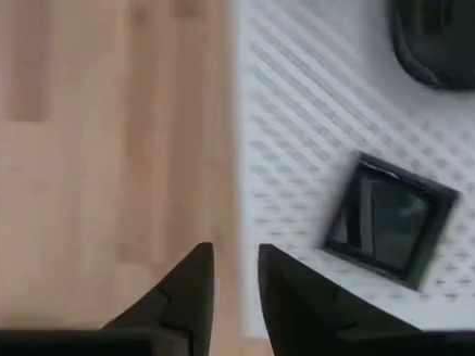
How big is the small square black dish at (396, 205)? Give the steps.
True size ≈ 6.1 cm
Edges: (341, 199), (437, 241)
Apparent size = sqrt((437 - 341)^2 + (241 - 199)^2) = 105 px
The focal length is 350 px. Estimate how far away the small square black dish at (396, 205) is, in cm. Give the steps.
Distance from the camera = focal length * true size / apparent size = 350 * 6.1 / 105 = 20.3 cm
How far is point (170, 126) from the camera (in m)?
0.367
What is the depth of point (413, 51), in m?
0.201
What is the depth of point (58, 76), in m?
0.379
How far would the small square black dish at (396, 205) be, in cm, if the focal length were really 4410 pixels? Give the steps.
Distance from the camera = focal length * true size / apparent size = 4410 * 6.1 / 105 = 256.2 cm
